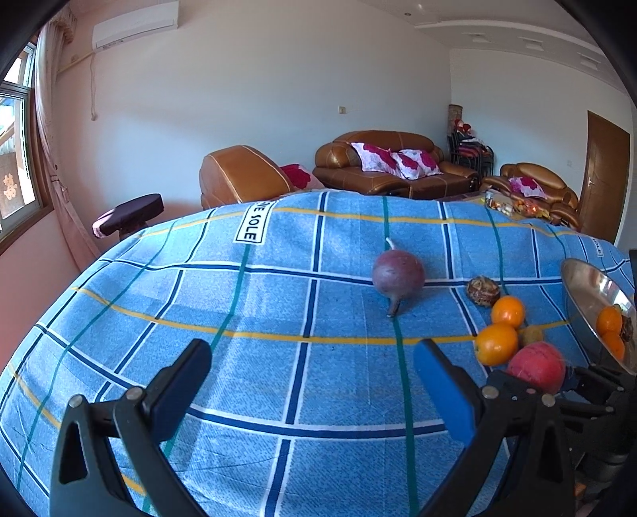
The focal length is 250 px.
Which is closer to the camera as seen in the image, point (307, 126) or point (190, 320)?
point (190, 320)

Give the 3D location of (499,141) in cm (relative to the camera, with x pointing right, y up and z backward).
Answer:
(304.4, 211.9, -264.0)

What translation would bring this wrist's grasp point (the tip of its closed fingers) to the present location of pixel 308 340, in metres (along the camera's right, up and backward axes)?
(-0.002, -0.022, -0.066)

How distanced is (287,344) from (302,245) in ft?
0.388

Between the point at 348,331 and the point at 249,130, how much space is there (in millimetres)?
2340

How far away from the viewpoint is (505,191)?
2298 millimetres

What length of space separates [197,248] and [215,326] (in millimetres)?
118

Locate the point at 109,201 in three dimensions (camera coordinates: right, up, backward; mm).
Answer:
(-1827, 636, -1568)

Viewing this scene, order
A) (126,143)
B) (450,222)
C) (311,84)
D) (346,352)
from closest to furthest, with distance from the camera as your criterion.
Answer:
(346,352)
(450,222)
(126,143)
(311,84)

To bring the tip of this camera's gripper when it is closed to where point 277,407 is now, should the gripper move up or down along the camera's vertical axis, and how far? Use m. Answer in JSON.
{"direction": "down", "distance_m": 0.057}

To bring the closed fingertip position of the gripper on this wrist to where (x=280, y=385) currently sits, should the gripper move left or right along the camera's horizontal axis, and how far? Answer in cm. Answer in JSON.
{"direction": "left", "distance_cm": 2.2}

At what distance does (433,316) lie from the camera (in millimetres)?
211

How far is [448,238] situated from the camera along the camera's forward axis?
0.262 m

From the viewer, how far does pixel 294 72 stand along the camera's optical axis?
185.1 centimetres

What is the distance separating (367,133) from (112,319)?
9.487 ft

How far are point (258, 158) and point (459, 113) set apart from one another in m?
4.079

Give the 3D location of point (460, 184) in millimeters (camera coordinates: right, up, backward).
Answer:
(1821, 1078, -2449)

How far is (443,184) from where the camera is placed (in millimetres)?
2247

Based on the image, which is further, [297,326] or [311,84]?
[311,84]

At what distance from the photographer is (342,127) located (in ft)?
7.930

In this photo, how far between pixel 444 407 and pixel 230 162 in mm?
1276

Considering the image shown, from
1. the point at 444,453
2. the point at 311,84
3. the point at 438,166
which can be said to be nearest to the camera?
the point at 444,453

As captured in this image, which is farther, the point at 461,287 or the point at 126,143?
the point at 126,143

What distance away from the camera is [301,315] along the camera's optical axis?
222 mm

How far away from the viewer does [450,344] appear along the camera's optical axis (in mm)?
180

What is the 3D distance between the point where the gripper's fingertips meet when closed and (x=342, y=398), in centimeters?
6.0

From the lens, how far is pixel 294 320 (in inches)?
8.59
